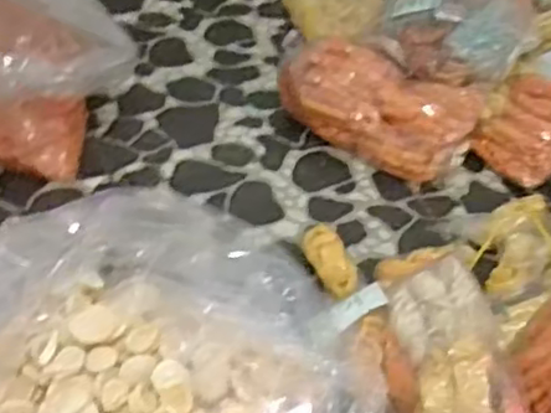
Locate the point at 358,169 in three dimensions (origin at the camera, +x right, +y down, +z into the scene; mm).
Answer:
(119, -53, 1087)

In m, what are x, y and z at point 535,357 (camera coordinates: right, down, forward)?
(0.273, 0.159, 0.767)

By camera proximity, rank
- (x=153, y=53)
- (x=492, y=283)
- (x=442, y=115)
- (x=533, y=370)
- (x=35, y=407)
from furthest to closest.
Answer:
(x=153, y=53) > (x=442, y=115) > (x=492, y=283) > (x=533, y=370) > (x=35, y=407)

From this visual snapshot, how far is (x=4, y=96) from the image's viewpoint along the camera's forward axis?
102.7cm

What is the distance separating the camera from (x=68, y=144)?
3.506 ft

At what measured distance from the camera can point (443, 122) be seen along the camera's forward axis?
1.067 m

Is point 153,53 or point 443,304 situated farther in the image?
point 153,53

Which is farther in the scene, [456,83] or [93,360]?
[456,83]

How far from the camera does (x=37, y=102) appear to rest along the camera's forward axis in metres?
1.047

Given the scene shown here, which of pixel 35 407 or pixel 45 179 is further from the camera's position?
pixel 45 179

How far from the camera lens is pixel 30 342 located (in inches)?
27.63

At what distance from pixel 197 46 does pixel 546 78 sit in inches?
22.52

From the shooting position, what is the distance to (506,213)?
944mm

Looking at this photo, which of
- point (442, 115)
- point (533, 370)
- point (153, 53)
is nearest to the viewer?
point (533, 370)

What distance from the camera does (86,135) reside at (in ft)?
3.699

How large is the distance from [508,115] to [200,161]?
446 millimetres

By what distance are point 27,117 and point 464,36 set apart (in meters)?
0.612

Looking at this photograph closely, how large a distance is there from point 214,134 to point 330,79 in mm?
190

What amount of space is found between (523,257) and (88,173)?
600 mm

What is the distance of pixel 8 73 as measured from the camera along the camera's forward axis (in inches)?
38.06

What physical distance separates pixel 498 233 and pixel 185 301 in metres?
0.423

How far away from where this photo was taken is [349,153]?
1.092 metres

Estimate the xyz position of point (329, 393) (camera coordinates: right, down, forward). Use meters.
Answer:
(0.048, 0.168, 0.669)
